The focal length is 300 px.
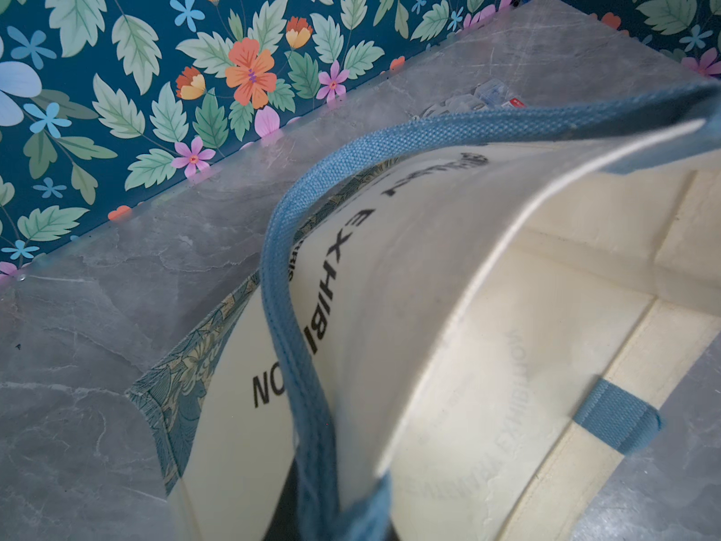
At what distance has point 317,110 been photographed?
1.612ft

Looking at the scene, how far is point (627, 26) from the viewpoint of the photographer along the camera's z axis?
0.559m

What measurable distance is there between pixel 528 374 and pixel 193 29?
0.469 m

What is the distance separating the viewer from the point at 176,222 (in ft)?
1.323

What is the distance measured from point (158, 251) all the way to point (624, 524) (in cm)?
55.2

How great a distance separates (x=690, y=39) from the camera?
513 mm

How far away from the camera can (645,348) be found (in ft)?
0.675

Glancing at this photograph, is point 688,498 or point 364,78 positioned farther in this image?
point 364,78

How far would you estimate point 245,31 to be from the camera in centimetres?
37.0

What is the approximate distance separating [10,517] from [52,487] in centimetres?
4.3

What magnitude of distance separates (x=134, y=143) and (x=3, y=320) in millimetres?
268

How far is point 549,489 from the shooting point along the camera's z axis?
22.8 centimetres

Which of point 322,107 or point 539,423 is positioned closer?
point 539,423

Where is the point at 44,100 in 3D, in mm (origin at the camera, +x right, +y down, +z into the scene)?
(-339, -171, 297)

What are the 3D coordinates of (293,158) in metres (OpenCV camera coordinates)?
(-0.103, -0.158, 0.449)

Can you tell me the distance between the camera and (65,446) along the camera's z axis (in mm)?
288

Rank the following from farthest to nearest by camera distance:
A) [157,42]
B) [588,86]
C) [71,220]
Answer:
1. [588,86]
2. [71,220]
3. [157,42]

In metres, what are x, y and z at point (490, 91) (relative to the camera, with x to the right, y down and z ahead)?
(0.200, -0.262, 0.492)

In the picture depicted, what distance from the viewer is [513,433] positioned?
0.223m

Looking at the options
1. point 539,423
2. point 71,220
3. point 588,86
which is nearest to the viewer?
point 539,423

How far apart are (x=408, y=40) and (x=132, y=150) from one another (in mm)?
459

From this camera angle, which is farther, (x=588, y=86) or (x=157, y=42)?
(x=588, y=86)

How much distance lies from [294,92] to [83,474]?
1.685 ft
